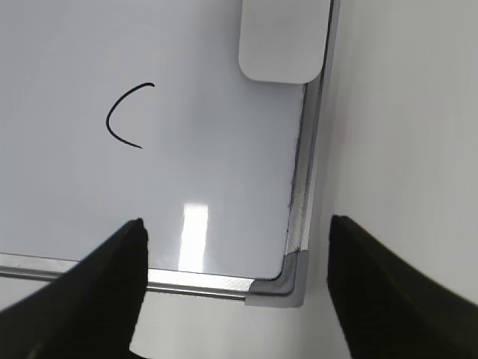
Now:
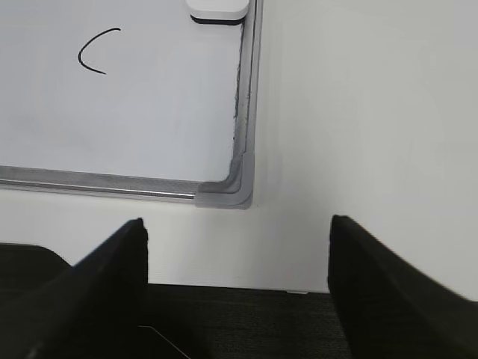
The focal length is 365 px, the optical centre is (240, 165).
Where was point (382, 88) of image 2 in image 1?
[456, 168]
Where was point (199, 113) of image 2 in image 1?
[250, 199]
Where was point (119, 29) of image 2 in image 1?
[152, 85]
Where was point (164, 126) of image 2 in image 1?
[212, 214]
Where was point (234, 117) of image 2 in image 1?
[289, 206]
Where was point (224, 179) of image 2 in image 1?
[276, 275]
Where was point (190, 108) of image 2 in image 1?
[240, 194]
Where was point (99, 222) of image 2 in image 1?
[151, 310]
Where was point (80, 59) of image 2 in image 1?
[108, 126]
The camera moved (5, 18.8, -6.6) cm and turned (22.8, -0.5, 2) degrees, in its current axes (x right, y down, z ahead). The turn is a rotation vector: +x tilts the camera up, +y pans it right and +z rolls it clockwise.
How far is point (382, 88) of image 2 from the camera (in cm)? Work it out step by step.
In image 1: (456, 168)
Lens distortion: small
Without the rotation = (456, 168) rotated by (-22.8, 0.5, -2) degrees = (481, 314)
Disparity in y = 314 - 88 = 226 px
Pixels from centre = 314 - 165 = 149 px
Depth = (focal length * move down - pixels from centre * move ahead) / disparity = (365 * 18.8 - 149 * (-6.6)) / 226 = (6862 - (-983.4)) / 226 = 7845.4 / 226 = 34.7 cm
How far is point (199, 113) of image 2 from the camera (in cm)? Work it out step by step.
In image 1: (250, 199)
Lens distortion: small
Without the rotation = (250, 199) rotated by (-22.8, 0.5, -2) degrees = (259, 360)
Disparity in y = 360 - 113 = 247 px
Pixels from centre = 360 - 165 = 195 px
Depth = (focal length * move down - pixels from centre * move ahead) / disparity = (365 * 18.8 - 195 * (-6.6)) / 247 = (6862 - (-1287)) / 247 = 8149 / 247 = 33.0 cm
